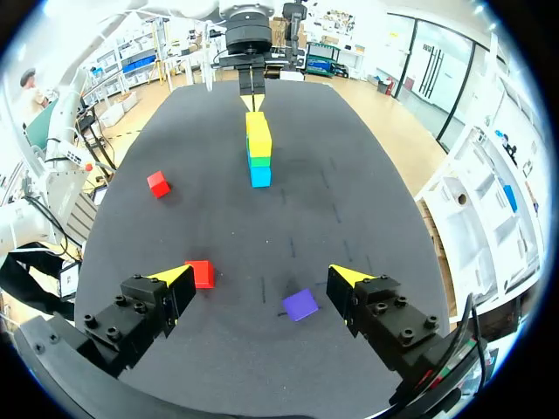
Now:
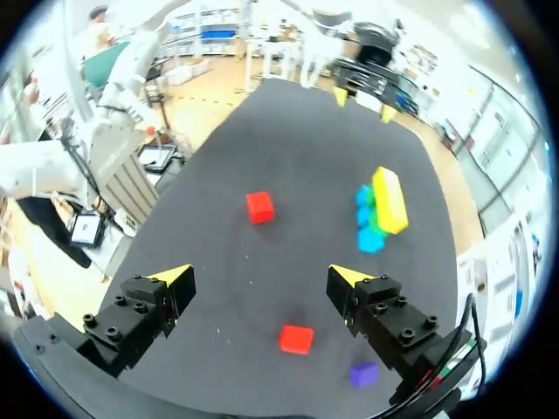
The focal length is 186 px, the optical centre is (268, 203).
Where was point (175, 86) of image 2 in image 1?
[111, 127]
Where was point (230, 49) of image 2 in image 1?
[153, 74]
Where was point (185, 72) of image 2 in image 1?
[117, 110]
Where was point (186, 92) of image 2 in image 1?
[122, 130]
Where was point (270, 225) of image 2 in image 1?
[170, 195]
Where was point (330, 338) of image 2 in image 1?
[240, 273]
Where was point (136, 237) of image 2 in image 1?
[88, 241]
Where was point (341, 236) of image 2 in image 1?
[232, 182]
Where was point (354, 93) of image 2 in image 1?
[278, 75]
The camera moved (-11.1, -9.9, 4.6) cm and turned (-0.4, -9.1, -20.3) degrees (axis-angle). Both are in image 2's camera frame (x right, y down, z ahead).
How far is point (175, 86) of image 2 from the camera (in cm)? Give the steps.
In image 1: (111, 127)
Lens distortion: too large to triangulate
Depth by eye ≈ 215.9 cm
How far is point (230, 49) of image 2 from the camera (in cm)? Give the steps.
In image 1: (153, 74)
Lens distortion: too large to triangulate
Depth by eye ≈ 309.0 cm
